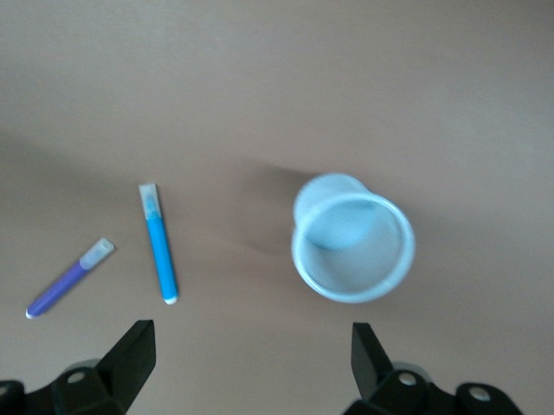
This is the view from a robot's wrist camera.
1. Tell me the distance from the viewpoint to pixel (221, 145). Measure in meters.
0.329m
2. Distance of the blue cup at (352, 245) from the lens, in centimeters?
35.0cm
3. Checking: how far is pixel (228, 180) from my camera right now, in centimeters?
33.9cm
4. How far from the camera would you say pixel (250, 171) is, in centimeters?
33.6cm
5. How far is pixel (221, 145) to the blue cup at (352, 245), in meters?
0.169m
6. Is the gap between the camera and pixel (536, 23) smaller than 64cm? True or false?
true
